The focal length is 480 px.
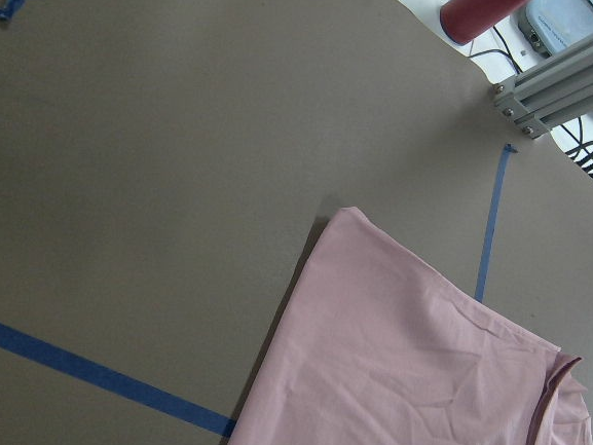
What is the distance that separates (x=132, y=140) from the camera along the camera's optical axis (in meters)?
0.292

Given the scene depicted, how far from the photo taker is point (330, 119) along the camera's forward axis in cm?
37.7

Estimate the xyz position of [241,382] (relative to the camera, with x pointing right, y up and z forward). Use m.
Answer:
(-0.033, -0.096, 0.288)

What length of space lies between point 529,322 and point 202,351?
31.3cm

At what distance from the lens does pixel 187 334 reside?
27.9 centimetres

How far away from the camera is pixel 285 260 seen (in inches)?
12.75

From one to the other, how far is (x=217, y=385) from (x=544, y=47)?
29.97 inches

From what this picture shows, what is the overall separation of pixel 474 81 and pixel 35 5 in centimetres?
39.4

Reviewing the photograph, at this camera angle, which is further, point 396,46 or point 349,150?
point 396,46

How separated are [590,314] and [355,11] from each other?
38.8 centimetres

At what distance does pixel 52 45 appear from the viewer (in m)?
0.283

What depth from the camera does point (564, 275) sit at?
0.484 metres

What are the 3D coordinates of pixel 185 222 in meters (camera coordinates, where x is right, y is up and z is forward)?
(-0.068, 0.000, 0.296)

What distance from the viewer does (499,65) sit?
2.349ft

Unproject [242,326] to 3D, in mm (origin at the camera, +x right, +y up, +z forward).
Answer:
(-34, -64, 297)

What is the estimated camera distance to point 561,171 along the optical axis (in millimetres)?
532

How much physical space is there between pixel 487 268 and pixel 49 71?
1.214ft

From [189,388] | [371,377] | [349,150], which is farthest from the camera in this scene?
[349,150]

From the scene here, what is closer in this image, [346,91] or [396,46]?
[346,91]

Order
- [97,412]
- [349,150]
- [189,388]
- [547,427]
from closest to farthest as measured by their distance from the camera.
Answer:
[97,412], [189,388], [349,150], [547,427]

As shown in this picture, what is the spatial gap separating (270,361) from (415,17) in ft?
1.172

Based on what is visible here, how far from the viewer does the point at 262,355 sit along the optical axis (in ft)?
0.981
